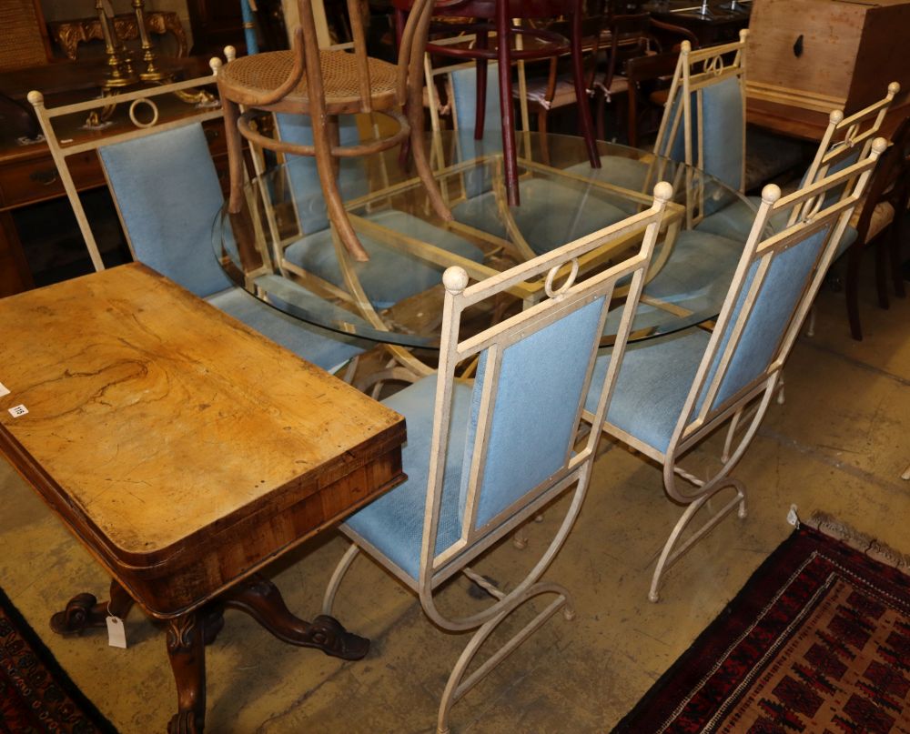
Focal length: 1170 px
**Need to know how long the circular glass-topped dining table at pixel (475, 234) is before moving on. Answer in feet. Return JSON.**
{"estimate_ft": 4.9}

**How far is it from the blue upholstered seat cushion at pixel (411, 495) over to the blue upholstered chair back at pixel (526, 412)? Answer in feet. Return JSON.**
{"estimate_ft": 1.3}

**Let me know the length of the blue upholstered chair back at pixel (526, 412). Answer in feet. Return JSON.**
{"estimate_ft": 1.7}

**Range to the blue upholstered chair back at pixel (526, 412)? Answer in feet. Return JSON.**
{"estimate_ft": 7.7}

